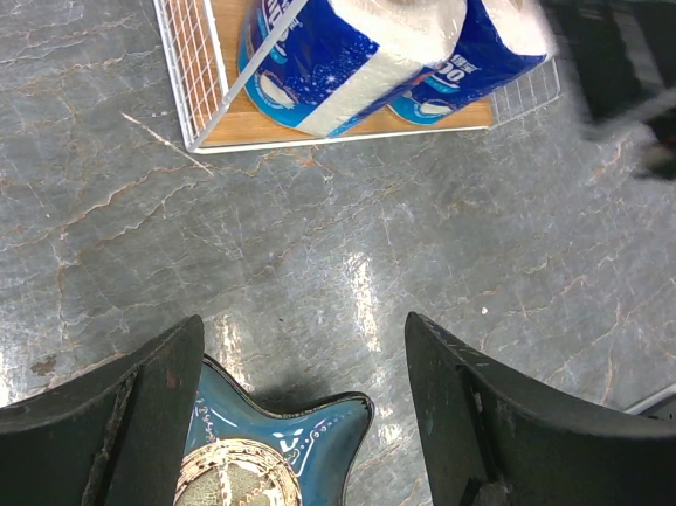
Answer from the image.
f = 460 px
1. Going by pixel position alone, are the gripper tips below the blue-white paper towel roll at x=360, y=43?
yes
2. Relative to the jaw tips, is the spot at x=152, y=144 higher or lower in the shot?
higher
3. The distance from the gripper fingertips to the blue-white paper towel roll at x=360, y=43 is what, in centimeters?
15.6cm
